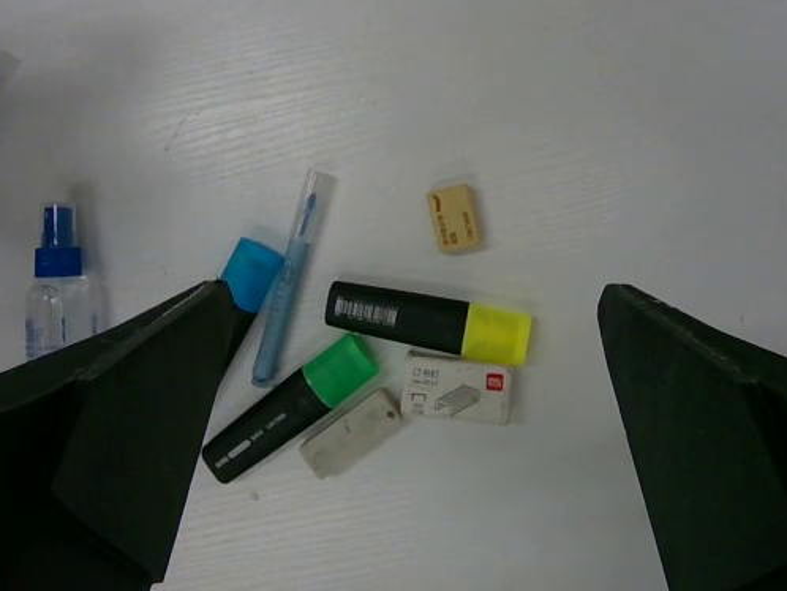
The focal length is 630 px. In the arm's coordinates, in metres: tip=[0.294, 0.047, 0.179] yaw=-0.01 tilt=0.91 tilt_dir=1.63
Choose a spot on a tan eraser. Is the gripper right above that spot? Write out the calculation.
Tan eraser: at (454, 215)
Spot straight below the gripper: (446, 265)
Error right in the picture: about 0.006 m
Error up in the picture: about 0.026 m
Picture right, in the arm's axes = (cos(yaw), sin(yaw)) = (cos(-0.01), sin(-0.01)) = (1.000, -0.010)
Picture up, in the arm's axes = (-sin(yaw), cos(yaw)) = (0.010, 1.000)
Move = error right * picture right + error up * picture up = 0.006 * (1.000, -0.010) + 0.026 * (0.010, 1.000) = (0.006, 0.026) m
New position = tip + move = (0.294, 0.047) + (0.006, 0.026) = (0.300, 0.073) m
Distance to move = sqrt(0.006^2 + 0.026^2) = 0.027 m
Lined up (within 0.02 m)? 0.027 >= 0.02, so no
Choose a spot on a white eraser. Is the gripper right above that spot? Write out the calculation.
White eraser: at (443, 386)
Spot straight below the gripper: (446, 265)
Error right in the picture: about 0.000 m
Error up in the picture: about -0.059 m
Picture right, in the arm's axes = (cos(yaw), sin(yaw)) = (cos(-0.01), sin(-0.01)) = (1.000, -0.010)
Picture up, in the arm's axes = (-sin(yaw), cos(yaw)) = (0.010, 1.000)
Move = error right * picture right + error up * picture up = 0.000 * (1.000, -0.010) + (-0.059) * (0.010, 1.000) = (-0.001, -0.059) m
New position = tip + move = (0.294, 0.047) + (-0.001, -0.059) = (0.293, -0.012) m
Distance to move = sqrt((-0.001)^2 + (-0.059)^2) = 0.059 m
Lined up (within 0.02 m)? 0.059 >= 0.02, so no
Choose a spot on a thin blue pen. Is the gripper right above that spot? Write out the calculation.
Thin blue pen: at (316, 188)
Spot straight below the gripper: (446, 265)
Error right in the picture: about -0.068 m
Error up in the picture: about 0.041 m
Picture right, in the arm's axes = (cos(yaw), sin(yaw)) = (cos(-0.01), sin(-0.01)) = (1.000, -0.010)
Picture up, in the arm's axes = (-sin(yaw), cos(yaw)) = (0.010, 1.000)
Move = error right * picture right + error up * picture up = -0.068 * (1.000, -0.010) + 0.041 * (0.010, 1.000) = (-0.068, 0.042) m
New position = tip + move = (0.294, 0.047) + (-0.068, 0.042) = (0.226, 0.089) m
Distance to move = sqrt((-0.068)^2 + 0.042^2) = 0.080 m
Lined up (within 0.02 m)? 0.080 >= 0.02, so no
